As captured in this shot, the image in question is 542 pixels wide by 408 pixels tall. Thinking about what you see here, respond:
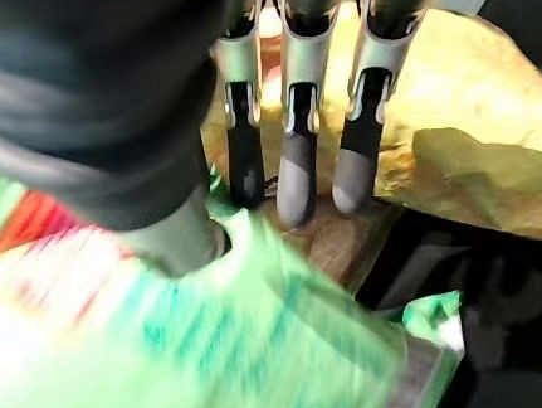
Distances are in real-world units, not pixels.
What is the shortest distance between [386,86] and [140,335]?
0.336ft

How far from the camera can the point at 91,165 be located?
0.063 m

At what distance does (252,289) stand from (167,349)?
2.9 centimetres

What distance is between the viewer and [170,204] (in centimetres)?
8.5

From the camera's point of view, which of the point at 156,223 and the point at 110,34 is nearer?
the point at 110,34

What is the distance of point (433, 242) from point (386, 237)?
4.8cm

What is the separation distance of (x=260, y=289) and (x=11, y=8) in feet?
0.308

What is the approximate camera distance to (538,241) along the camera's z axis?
0.610 ft

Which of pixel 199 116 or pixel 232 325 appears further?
pixel 232 325

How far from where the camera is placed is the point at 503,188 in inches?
6.57

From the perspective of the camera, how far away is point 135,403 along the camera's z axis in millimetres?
106

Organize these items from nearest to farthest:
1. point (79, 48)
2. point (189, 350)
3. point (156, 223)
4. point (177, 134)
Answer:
point (79, 48)
point (177, 134)
point (156, 223)
point (189, 350)

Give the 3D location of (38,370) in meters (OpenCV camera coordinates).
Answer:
(-0.064, 0.046, 0.105)

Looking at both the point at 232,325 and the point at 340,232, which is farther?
the point at 340,232

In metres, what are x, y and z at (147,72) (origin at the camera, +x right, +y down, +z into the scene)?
(-0.017, -0.018, 0.055)

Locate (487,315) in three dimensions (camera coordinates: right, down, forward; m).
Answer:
(0.098, 0.051, 0.188)

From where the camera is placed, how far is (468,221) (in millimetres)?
198

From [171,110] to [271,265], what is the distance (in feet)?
0.221

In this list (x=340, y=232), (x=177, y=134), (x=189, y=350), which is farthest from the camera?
(x=340, y=232)

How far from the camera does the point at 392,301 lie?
25.3 centimetres

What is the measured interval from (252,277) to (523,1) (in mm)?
291

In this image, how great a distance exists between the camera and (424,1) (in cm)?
9.2

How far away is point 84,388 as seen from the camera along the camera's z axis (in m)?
0.105
